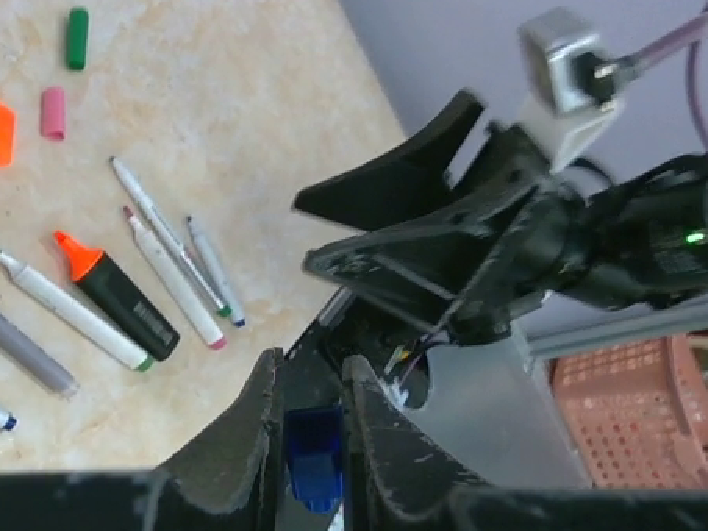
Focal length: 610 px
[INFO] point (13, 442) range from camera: 290 mm
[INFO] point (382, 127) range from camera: 721 mm
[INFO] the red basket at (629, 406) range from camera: 842 mm
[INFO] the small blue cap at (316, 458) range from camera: 136 mm
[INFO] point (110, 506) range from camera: 33 mm
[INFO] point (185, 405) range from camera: 382 mm
